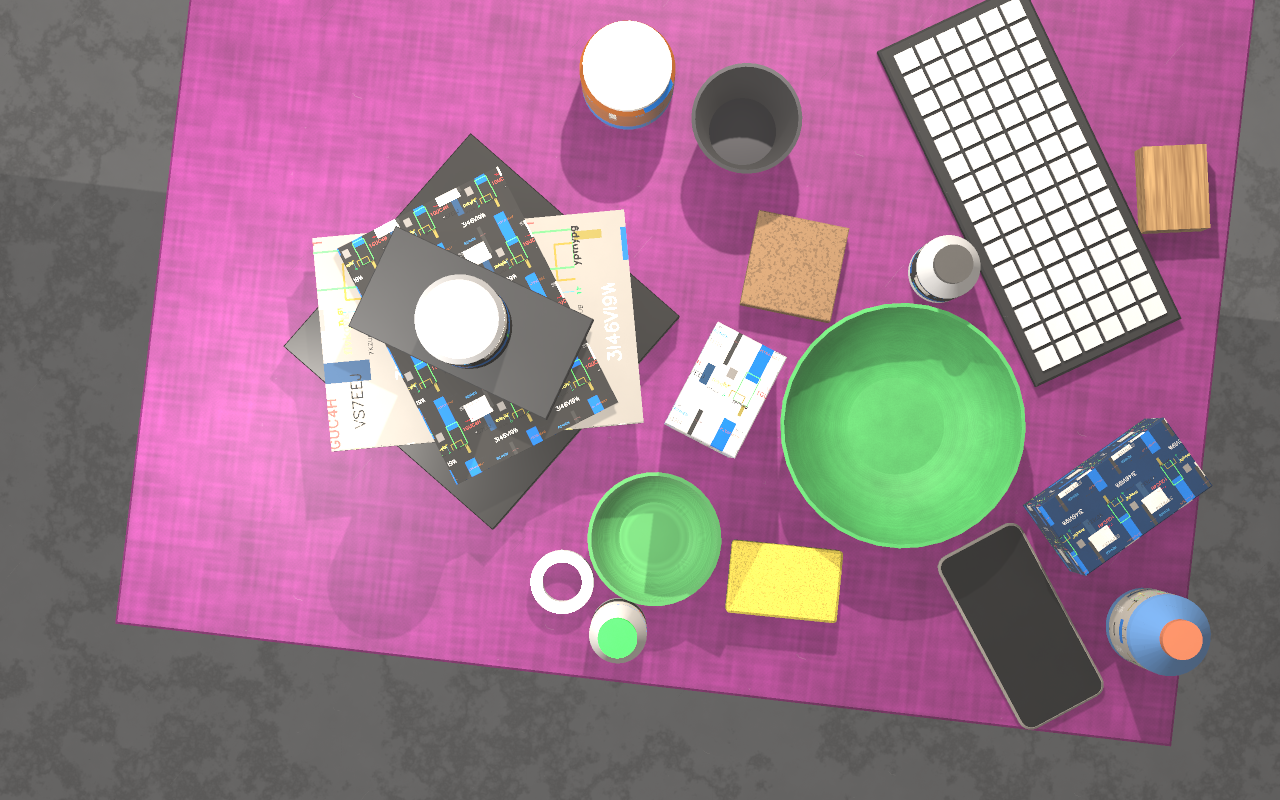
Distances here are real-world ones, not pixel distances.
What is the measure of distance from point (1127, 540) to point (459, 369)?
1.765 ft

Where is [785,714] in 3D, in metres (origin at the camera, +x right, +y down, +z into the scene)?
(0.162, 0.351, 2.960)

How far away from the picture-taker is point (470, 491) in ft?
6.965

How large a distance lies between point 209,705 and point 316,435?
88.7 cm

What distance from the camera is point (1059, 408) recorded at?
7.083ft

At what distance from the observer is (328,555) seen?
7.077ft

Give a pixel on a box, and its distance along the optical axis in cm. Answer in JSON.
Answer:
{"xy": [532, 313], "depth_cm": 205.6}

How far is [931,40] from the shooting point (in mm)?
2147

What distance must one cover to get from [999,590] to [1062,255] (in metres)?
0.276

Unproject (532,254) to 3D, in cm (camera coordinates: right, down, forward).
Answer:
(-8.4, -11.4, 208.4)

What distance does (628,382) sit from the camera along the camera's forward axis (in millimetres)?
2093

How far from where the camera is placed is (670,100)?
2.147 meters

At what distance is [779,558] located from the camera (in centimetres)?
212.6

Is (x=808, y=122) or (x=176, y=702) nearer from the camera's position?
(x=808, y=122)

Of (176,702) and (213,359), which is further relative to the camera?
(176,702)

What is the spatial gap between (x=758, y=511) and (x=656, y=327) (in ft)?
0.569

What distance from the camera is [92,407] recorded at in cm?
296.6

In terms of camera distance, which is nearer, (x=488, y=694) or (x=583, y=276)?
(x=583, y=276)
